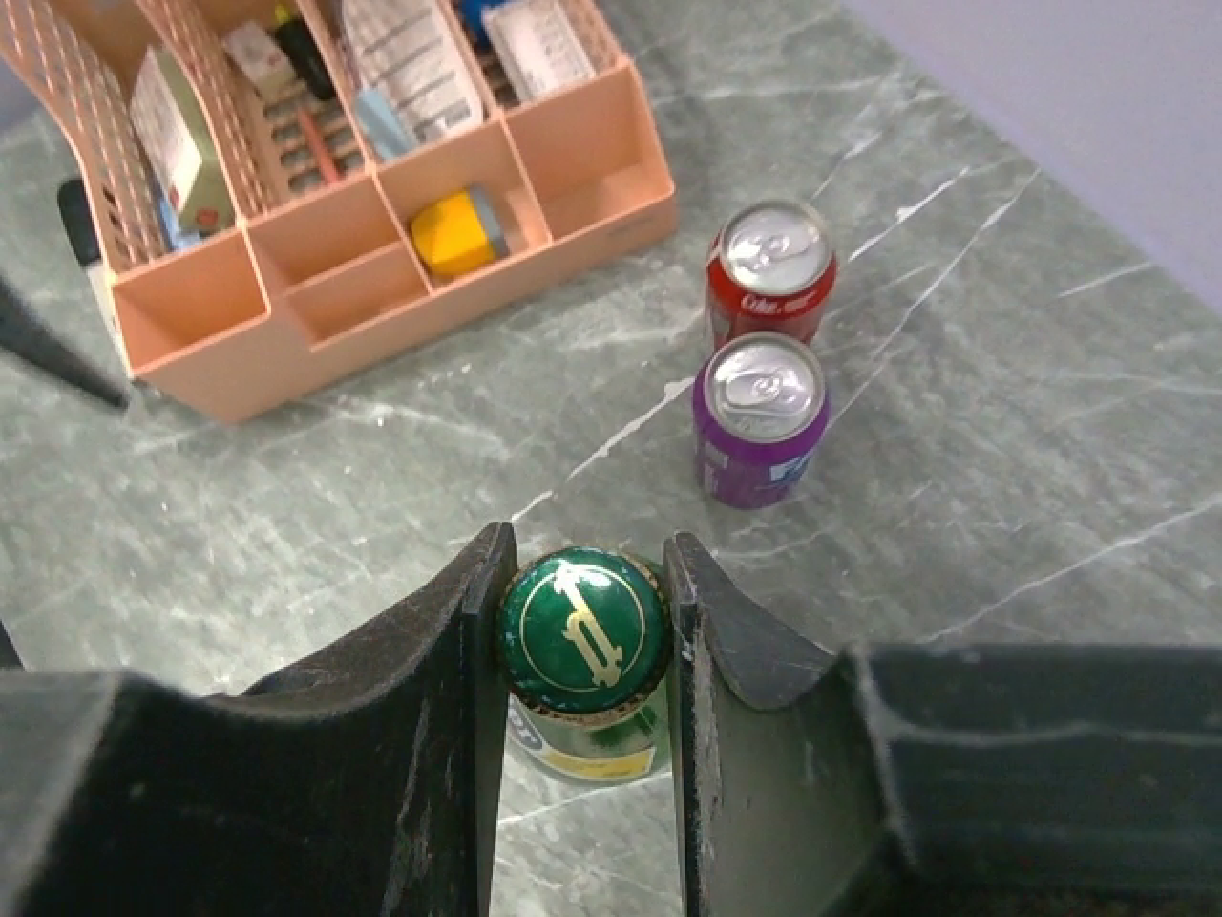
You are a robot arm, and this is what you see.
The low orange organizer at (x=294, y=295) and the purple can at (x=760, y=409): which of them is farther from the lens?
low orange organizer

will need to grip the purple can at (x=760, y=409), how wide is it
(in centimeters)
6.1

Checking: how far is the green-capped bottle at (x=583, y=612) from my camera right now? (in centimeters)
11.5

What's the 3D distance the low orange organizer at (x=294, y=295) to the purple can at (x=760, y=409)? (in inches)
11.2

